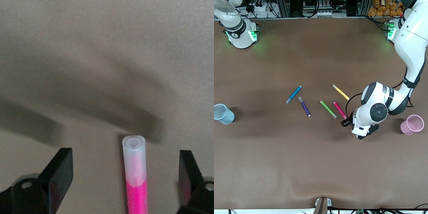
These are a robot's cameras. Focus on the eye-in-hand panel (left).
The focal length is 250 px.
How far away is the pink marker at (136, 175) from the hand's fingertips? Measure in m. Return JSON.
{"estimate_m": 0.014}
